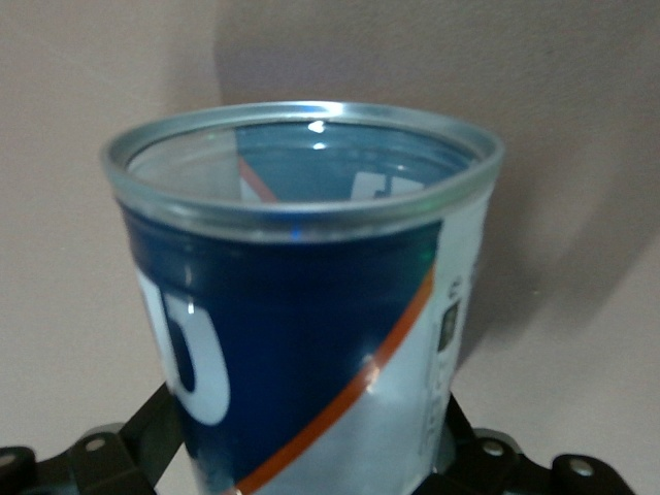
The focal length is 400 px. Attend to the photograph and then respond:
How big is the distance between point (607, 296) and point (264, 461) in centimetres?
11.7

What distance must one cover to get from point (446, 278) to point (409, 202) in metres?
0.03

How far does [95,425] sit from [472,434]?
0.20 m

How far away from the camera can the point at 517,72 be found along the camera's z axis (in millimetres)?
101

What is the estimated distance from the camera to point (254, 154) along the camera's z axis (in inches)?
4.61

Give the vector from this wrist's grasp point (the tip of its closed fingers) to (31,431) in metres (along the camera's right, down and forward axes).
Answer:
(-0.159, 0.038, 0.058)

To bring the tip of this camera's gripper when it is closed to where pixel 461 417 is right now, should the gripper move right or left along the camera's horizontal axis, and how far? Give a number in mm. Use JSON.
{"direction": "right", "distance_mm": 50}

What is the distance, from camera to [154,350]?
17.3 centimetres

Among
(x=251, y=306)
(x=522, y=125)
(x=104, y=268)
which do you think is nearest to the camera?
(x=251, y=306)

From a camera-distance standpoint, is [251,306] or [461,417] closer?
[251,306]

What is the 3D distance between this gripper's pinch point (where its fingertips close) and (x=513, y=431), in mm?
86

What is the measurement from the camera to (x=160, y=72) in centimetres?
11.5

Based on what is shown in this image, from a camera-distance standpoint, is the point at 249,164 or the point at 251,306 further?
the point at 249,164

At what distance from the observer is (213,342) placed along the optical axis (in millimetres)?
92

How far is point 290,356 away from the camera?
0.09 meters

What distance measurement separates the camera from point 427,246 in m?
0.10

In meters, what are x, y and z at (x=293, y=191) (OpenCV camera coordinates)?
(-0.012, -0.018, 0.119)

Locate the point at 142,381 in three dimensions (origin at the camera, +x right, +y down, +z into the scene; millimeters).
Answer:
(-89, 60, 185)

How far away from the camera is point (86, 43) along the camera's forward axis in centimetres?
11.4

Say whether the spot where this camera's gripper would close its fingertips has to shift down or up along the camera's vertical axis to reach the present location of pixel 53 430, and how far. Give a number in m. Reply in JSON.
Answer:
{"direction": "down", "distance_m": 0.036}

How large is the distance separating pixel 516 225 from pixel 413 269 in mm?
43

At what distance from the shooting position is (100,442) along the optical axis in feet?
0.34

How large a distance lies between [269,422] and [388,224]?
0.185 feet

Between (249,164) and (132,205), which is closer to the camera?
(132,205)

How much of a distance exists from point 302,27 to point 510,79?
0.06 meters

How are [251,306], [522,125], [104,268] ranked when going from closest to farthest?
1. [251,306]
2. [522,125]
3. [104,268]

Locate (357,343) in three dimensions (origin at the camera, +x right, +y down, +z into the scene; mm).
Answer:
(6, 22, 96)
